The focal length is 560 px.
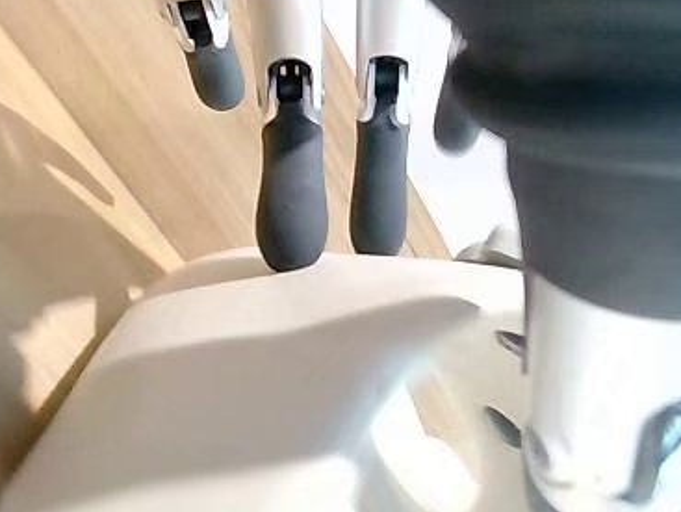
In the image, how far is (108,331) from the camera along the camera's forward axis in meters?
0.119

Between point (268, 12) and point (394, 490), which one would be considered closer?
point (268, 12)

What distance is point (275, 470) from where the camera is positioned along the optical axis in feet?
0.292

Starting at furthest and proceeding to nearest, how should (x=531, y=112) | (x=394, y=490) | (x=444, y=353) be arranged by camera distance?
(x=394, y=490), (x=444, y=353), (x=531, y=112)

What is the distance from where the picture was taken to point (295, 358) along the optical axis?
100mm

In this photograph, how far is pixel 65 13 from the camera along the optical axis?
116mm

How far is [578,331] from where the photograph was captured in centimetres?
6.8

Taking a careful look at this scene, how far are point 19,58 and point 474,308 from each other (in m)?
0.104

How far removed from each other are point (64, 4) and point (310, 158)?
6.4 cm

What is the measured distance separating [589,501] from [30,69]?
12.7 centimetres

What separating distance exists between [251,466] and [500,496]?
100 millimetres

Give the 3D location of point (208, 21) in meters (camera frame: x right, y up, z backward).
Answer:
(-0.026, 0.045, -0.103)

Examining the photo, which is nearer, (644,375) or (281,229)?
(644,375)

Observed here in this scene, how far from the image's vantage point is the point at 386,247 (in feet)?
0.465

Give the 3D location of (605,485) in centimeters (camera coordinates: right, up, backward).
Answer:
(3.7, -3.2, -8.3)

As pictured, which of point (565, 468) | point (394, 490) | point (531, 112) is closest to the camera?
point (531, 112)

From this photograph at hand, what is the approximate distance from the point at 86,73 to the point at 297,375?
8.2cm

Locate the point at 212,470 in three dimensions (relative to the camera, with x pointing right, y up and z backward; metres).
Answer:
(-0.020, -0.032, -0.088)

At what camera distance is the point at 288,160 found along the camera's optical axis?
118 millimetres

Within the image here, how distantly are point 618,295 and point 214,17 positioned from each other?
0.279 ft

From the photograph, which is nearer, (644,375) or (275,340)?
(644,375)

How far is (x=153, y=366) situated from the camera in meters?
0.098

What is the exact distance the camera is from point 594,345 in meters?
0.067
